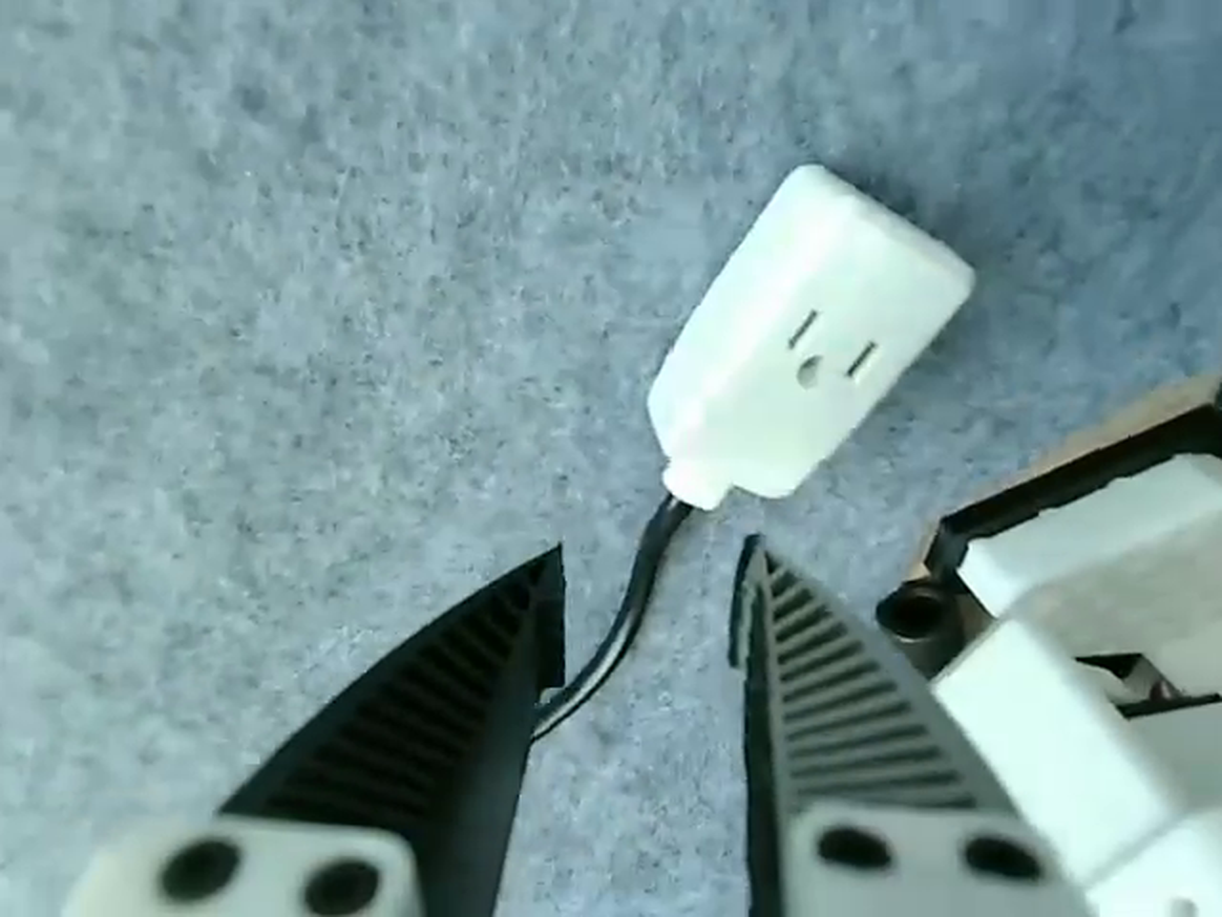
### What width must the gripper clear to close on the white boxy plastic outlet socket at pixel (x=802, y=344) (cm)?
About 3.2cm across.

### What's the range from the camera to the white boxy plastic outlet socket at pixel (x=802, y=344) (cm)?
Roughly 13.1cm.

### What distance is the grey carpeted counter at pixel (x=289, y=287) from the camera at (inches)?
Looks like 5.2in.

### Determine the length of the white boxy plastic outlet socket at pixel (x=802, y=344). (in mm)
Best guess, 57mm.

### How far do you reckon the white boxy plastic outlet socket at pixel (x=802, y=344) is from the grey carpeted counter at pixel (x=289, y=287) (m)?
Looks like 0.079m.

